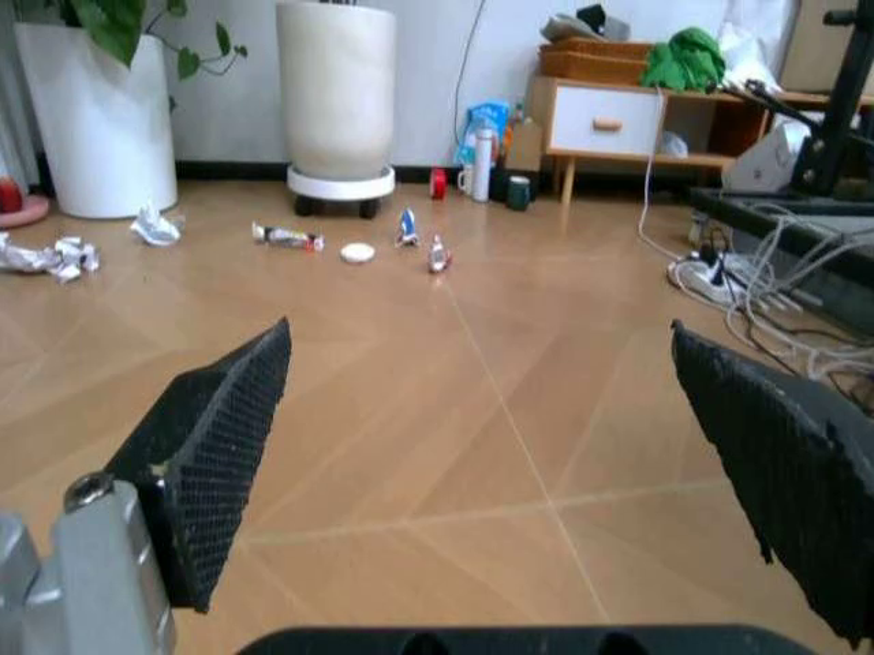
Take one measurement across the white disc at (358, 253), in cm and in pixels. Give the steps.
True size: about 9.3 cm
Endpoints: (340, 253), (374, 253)
Apparent size = 374 - 340 = 34 px
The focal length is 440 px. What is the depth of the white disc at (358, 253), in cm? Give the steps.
Depth = focal length * true size / apparent size = 440 * 9.3 / 34 = 120.4 cm
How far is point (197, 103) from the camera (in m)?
1.744
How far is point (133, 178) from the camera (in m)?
1.351
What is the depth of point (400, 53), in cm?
181.8
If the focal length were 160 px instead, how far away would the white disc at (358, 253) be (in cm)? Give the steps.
Depth = focal length * true size / apparent size = 160 * 9.3 / 34 = 43.8 cm
